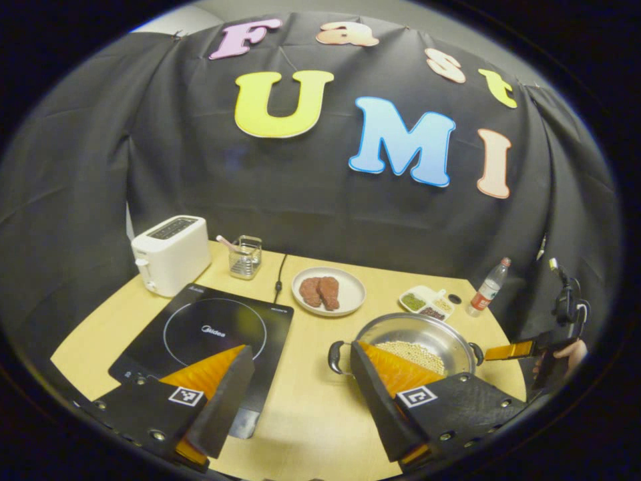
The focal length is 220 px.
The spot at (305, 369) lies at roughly 34.6 centimetres from the camera.
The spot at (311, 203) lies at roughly 72.2 centimetres from the camera.
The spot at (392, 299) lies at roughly 61.1 centimetres from the camera.
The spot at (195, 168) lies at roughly 67.6 centimetres from the camera.
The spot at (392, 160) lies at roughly 63.6 centimetres from the camera.
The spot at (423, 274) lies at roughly 78.1 centimetres from the camera.
